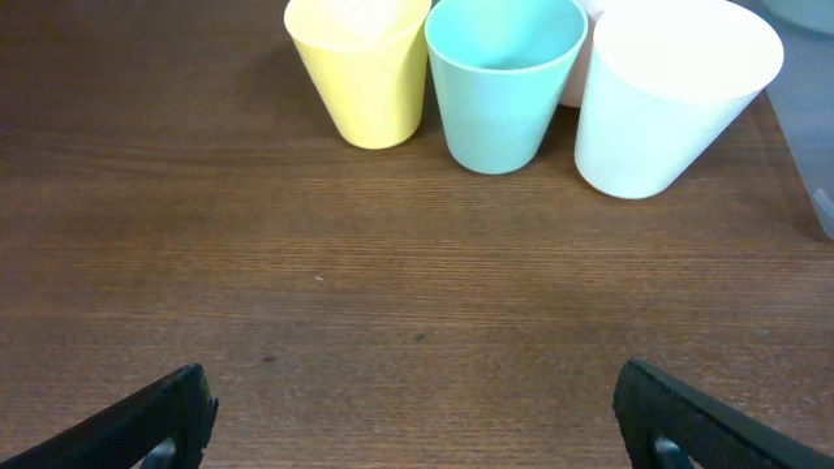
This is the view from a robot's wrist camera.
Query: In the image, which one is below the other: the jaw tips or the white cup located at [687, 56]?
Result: The jaw tips.
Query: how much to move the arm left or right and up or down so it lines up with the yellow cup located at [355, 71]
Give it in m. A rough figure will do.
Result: Left 0.03m / up 0.05m.
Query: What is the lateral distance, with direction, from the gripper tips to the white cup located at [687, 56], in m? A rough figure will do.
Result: Right 0.12m.
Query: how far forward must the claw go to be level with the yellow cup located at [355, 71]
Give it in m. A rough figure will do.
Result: 0.16m.
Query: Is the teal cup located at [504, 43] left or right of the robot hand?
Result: Right.
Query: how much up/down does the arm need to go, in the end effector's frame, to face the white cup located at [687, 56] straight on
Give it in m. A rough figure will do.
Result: Up 0.06m.
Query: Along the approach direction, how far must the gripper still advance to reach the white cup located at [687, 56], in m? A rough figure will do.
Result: 0.14m.
